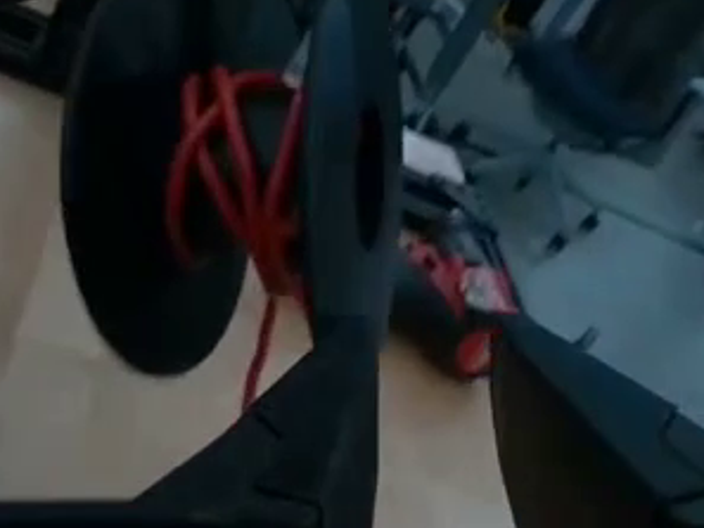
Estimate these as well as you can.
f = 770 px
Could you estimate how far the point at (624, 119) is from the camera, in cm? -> 256.8 centimeters
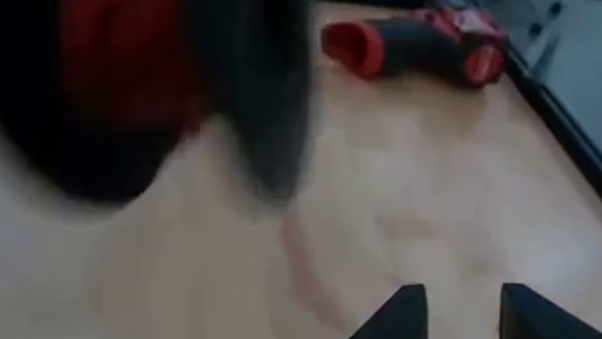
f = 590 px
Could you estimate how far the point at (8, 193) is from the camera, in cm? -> 38.4 centimeters
